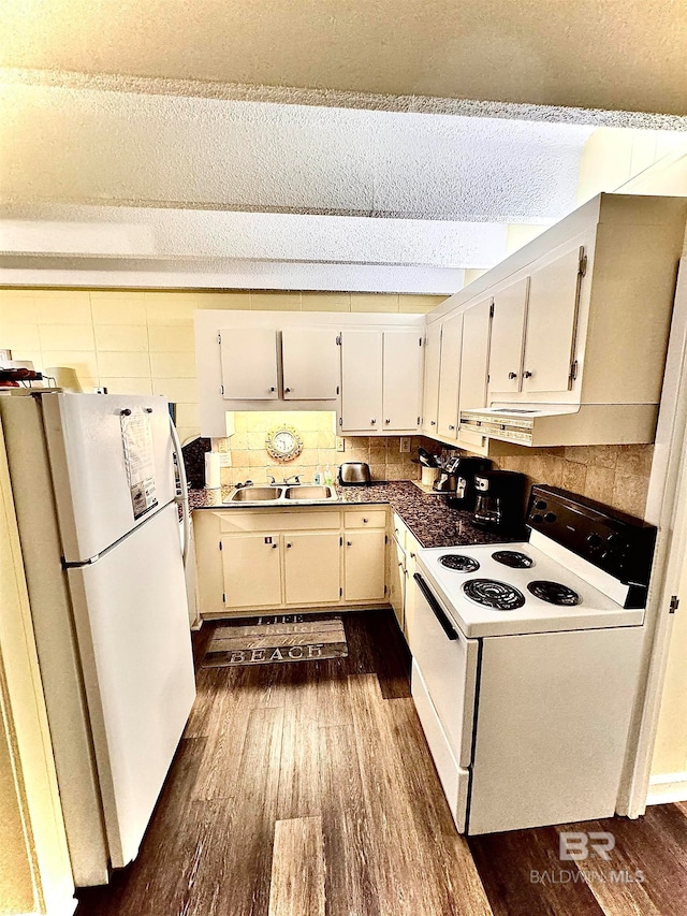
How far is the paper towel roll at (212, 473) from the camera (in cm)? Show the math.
Edge pixels: (213, 451), (213, 489)
Actual span ≈ 31.7 cm
Span in the image = 489 − 451 = 38 px
Focal length ≈ 370 px
Depth = focal length × actual span / span in the image = 370 × 31.7 / 38 = 308.7 cm
